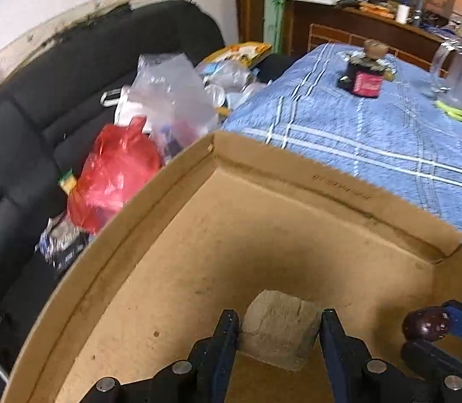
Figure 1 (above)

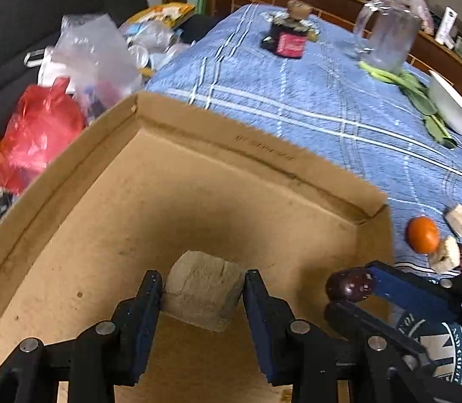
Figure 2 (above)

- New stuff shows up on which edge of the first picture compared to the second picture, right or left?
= left
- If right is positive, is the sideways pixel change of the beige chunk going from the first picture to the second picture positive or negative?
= negative
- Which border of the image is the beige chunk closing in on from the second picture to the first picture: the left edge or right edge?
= right edge
